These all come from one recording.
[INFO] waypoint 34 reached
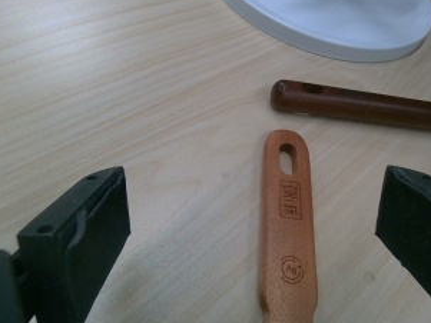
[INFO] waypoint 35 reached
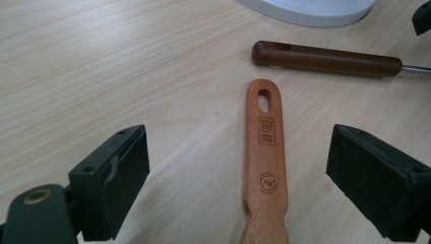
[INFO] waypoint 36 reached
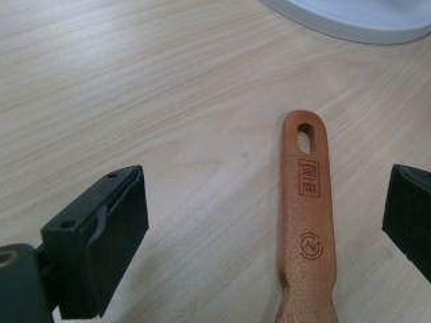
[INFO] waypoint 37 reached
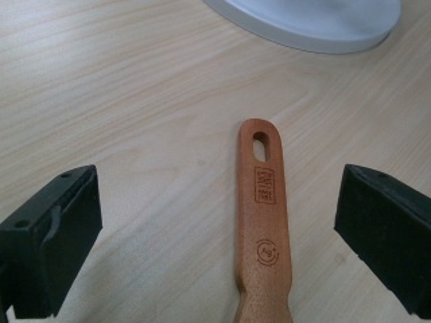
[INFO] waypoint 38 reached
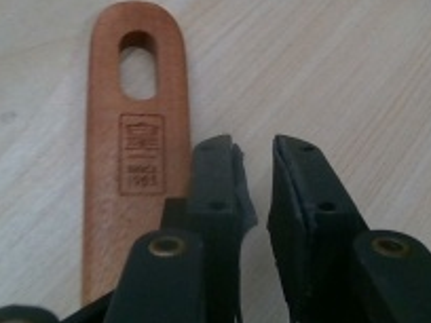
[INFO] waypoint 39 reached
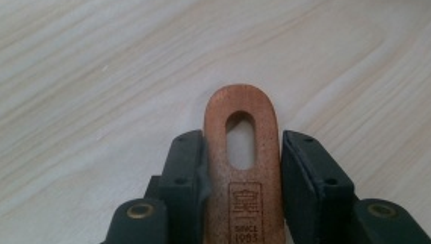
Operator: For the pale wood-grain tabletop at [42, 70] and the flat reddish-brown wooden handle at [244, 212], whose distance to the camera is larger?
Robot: pale wood-grain tabletop
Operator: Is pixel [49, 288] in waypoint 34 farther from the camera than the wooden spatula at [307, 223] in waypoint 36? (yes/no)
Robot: no
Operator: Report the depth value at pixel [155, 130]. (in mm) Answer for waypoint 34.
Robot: 170
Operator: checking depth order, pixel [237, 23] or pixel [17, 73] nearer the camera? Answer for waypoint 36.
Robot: pixel [17, 73]
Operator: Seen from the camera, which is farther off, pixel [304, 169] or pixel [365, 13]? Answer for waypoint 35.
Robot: pixel [365, 13]
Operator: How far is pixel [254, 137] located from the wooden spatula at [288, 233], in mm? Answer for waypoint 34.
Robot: 61
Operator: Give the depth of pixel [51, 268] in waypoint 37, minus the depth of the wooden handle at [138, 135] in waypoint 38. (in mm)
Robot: -48
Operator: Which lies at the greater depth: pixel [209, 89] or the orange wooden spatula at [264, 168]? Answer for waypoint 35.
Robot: pixel [209, 89]
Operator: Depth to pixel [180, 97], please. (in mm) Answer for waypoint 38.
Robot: 116
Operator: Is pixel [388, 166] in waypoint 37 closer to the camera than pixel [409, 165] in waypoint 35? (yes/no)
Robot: no
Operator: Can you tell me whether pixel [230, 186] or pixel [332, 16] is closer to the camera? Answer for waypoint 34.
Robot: pixel [230, 186]
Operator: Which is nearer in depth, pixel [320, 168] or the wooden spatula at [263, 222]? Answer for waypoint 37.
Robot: wooden spatula at [263, 222]
